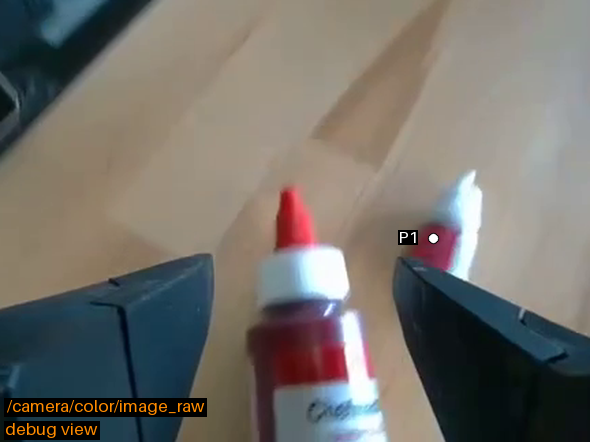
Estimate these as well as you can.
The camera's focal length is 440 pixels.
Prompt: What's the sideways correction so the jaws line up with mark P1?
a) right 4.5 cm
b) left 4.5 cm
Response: a

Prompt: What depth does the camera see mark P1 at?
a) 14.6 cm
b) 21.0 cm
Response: a

